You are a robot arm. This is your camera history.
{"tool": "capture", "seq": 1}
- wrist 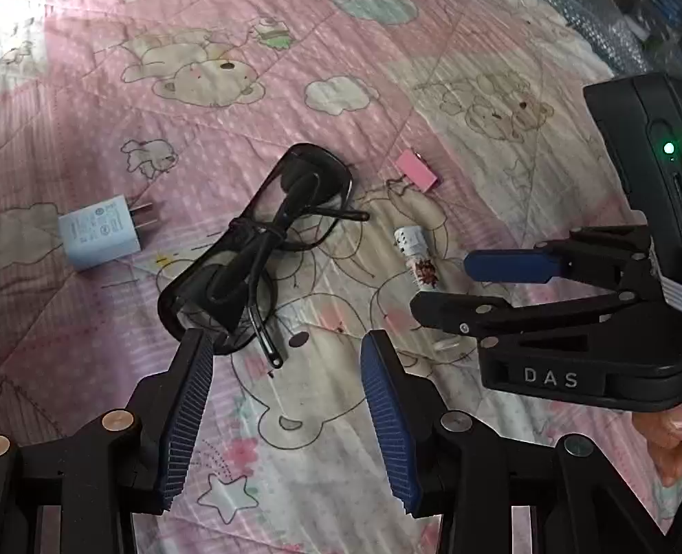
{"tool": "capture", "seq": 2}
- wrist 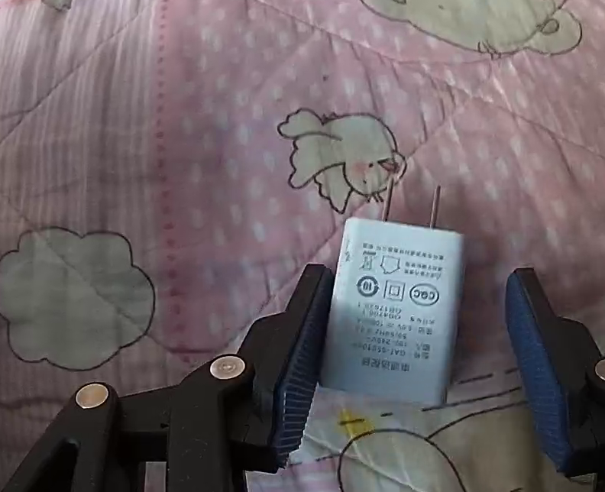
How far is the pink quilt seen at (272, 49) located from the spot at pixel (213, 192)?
5.6 centimetres
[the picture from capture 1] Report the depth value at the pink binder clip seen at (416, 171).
29.8 centimetres
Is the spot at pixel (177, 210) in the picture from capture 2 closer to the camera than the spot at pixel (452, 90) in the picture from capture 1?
yes
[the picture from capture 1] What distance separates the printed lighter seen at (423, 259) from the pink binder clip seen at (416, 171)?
7.1 centimetres
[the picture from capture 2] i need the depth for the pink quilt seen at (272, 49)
15.5 centimetres
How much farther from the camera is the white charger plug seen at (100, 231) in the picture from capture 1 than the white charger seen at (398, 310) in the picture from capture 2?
9.0 centimetres
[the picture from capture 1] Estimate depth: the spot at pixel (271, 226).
23.4 centimetres
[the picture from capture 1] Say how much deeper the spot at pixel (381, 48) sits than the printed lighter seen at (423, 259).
10.2 centimetres
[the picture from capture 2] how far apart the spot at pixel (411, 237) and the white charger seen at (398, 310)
1.9 centimetres
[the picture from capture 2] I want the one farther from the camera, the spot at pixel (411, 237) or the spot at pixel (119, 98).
the spot at pixel (119, 98)
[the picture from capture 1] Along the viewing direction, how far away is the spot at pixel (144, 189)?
24.3 centimetres
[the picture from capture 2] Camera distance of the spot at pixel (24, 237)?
14.7 centimetres
